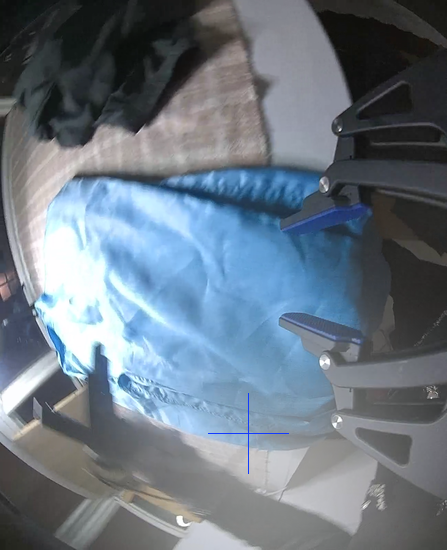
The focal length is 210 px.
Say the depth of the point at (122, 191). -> 180 millimeters
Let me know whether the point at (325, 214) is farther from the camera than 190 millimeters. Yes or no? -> No
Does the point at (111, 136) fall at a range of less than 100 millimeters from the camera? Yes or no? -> No
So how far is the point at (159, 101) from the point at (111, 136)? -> 76 millimeters
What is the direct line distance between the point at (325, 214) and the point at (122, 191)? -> 189 millimeters
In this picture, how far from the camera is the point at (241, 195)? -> 150 millimeters
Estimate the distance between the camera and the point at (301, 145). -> 132 millimeters
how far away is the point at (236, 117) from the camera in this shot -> 137 millimeters
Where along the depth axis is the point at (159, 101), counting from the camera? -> 148 millimeters
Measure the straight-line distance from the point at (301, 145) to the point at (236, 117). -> 58 millimeters
